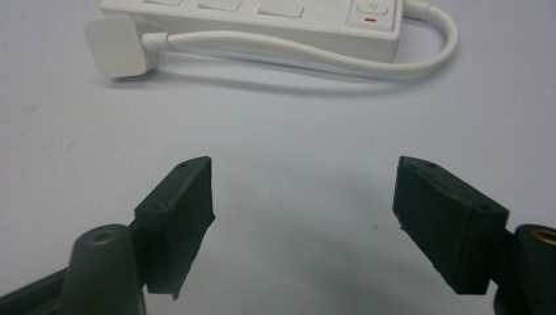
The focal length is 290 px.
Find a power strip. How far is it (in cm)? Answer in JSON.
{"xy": [335, 32], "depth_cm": 17.0}
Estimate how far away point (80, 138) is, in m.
0.167
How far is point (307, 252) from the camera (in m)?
0.123
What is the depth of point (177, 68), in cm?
19.7
